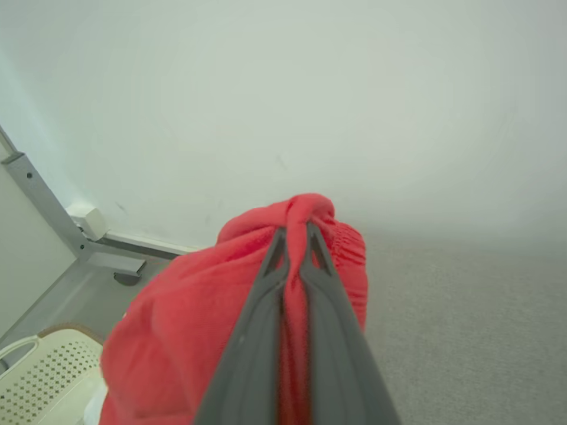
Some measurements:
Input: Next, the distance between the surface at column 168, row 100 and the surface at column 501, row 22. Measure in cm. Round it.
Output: The direct distance between the surface at column 168, row 100 and the surface at column 501, row 22 works out to 50 centimetres.
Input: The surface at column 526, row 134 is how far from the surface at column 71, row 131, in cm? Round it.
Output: In the real scene, the surface at column 71, row 131 and the surface at column 526, row 134 are separated by 87 centimetres, point to point.
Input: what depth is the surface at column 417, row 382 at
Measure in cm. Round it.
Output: From where the picture was taken, the surface at column 417, row 382 is about 23 centimetres away.
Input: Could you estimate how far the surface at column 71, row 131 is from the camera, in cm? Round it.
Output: In this image, the depth of the surface at column 71, row 131 is roughly 67 centimetres.
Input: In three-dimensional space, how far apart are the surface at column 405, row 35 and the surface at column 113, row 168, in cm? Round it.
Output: Straight-line distance, the surface at column 405, row 35 to the surface at column 113, row 168: 66 centimetres.
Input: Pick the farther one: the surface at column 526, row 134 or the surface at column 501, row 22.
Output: Given the surface at column 526, row 134 and the surface at column 501, row 22, the farther one from the lens is the surface at column 526, row 134.
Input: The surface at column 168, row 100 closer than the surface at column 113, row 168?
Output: yep
